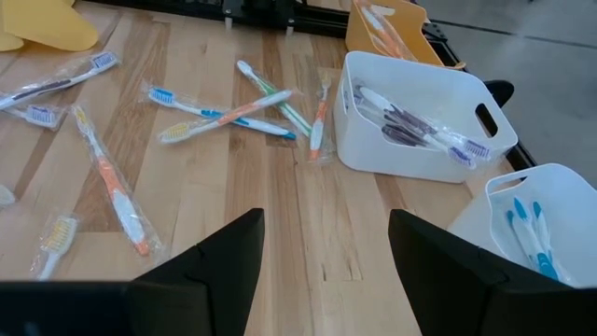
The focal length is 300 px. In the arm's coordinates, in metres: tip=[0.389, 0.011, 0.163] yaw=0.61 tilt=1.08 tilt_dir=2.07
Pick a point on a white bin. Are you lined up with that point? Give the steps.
White bin: pixel (440, 92)
Where the gripper would land if lowered straight down: (267, 334)
Gap right in the picture ≈ 0.219 m
Gap up in the picture ≈ 0.303 m
Picture right, in the arm's axes = (cos(yaw), sin(yaw)) = (cos(0.61), sin(0.61)) = (0.820, 0.573)
Picture up, in the arm's axes = (-sin(yaw), cos(yaw)) = (-0.573, 0.820)
Move = gap right × picture right + gap up × picture up = 0.219 × (0.820, 0.573) + 0.303 × (-0.573, 0.820) = (0.006, 0.374) m
Target = tip + move = (0.389, 0.011) + (0.006, 0.374) = (0.395, 0.385) m
Length of the move = √(0.006² + 0.374²) = 0.374 m
Lined up (within 0.02 m)? 0.374 ≥ 0.02, so no
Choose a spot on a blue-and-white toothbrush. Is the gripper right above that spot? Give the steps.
Blue-and-white toothbrush: pixel (162, 96)
Where the gripper would land if lowered straight down: (267, 334)
Gap right in the picture ≈ -0.149 m
Gap up in the picture ≈ 0.257 m
Picture right, in the arm's axes = (cos(yaw), sin(yaw)) = (cos(0.61), sin(0.61)) = (0.820, 0.573)
Picture up, in the arm's axes = (-sin(yaw), cos(yaw)) = (-0.573, 0.820)
Move = gap right × picture right + gap up × picture up = -0.149 × (0.820, 0.573) + 0.257 × (-0.573, 0.820) = (-0.269, 0.125) m
Target = tip + move = (0.389, 0.011) + (-0.269, 0.125) = (0.120, 0.136) m
Length of the move = √((-0.269)² + 0.125²) = 0.297 m
Lined up (within 0.02 m)? 0.297 ≥ 0.02, so no
